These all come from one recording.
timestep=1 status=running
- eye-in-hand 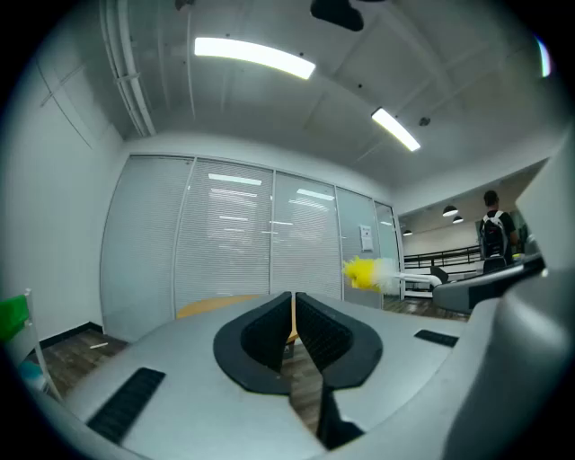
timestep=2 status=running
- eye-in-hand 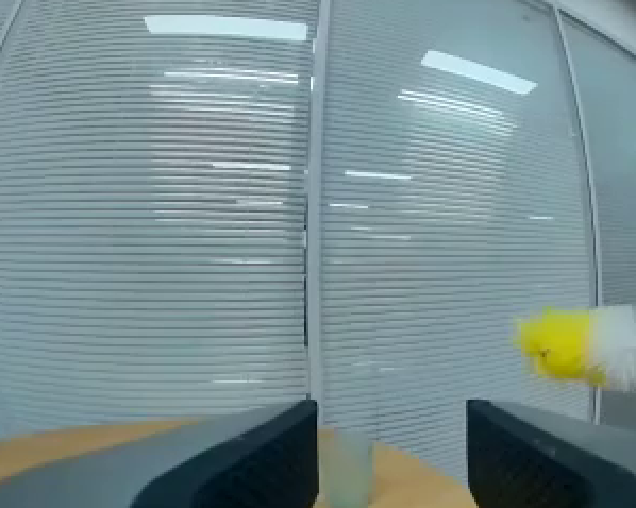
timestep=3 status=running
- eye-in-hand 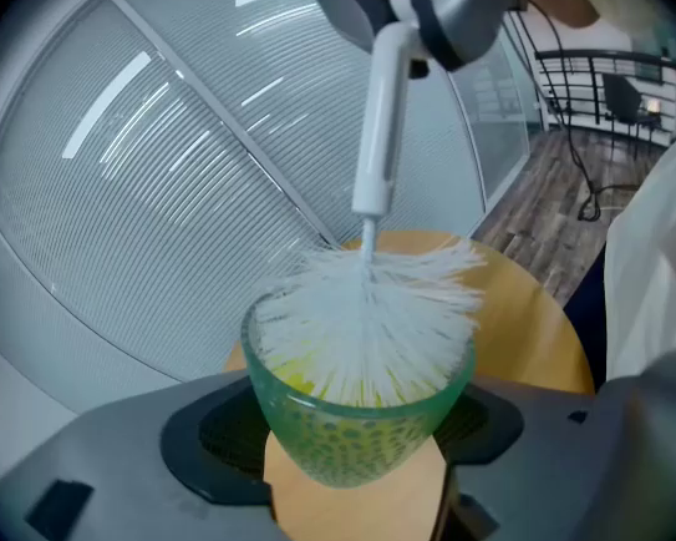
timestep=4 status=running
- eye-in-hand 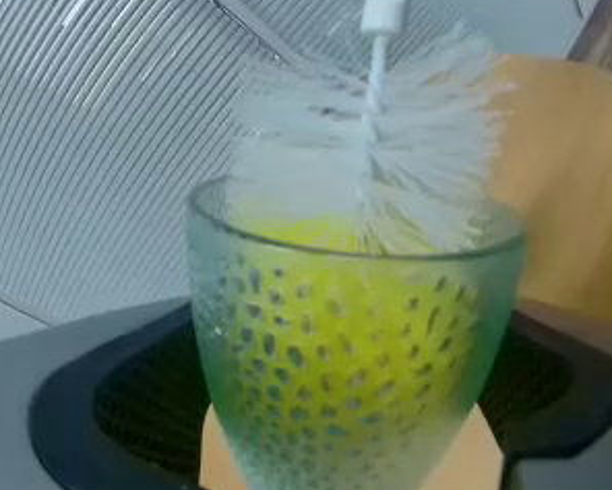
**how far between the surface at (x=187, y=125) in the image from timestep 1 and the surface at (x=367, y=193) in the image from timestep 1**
Somewhere around 3.29 m.

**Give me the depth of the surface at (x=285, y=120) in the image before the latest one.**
0.53 m or so.

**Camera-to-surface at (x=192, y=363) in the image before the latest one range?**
0.71 m or so.

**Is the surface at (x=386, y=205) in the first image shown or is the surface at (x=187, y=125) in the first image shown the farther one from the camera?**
The surface at (x=386, y=205) in the first image shown, by depth.

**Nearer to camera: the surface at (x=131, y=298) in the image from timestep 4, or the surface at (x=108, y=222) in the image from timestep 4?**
It's the surface at (x=108, y=222) in the image from timestep 4.

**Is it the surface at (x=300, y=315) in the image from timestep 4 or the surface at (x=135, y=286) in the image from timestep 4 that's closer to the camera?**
The surface at (x=300, y=315) in the image from timestep 4 is nearer the lens.

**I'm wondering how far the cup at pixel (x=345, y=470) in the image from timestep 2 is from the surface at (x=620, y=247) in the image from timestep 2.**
Around 1.32 m, point to point.

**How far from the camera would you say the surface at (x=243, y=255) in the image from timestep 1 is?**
Roughly 1.40 m from the viewpoint.

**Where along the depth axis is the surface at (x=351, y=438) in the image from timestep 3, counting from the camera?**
The depth is 0.06 m.

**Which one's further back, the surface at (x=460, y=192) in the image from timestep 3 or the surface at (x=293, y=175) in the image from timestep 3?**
It's the surface at (x=460, y=192) in the image from timestep 3.

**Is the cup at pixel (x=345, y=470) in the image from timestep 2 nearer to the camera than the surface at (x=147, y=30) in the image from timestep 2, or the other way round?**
It looks like the cup at pixel (x=345, y=470) in the image from timestep 2 is nearer.

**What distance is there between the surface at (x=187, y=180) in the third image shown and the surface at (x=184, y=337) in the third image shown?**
That's roughly 0.63 m.

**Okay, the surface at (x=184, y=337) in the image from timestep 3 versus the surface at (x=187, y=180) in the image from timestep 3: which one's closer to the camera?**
Looks like the surface at (x=187, y=180) in the image from timestep 3.

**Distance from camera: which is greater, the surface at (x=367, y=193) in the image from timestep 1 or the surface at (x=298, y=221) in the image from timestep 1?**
The surface at (x=367, y=193) in the image from timestep 1, it's more distant.

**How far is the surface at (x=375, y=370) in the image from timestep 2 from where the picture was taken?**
0.80 m, roughly.

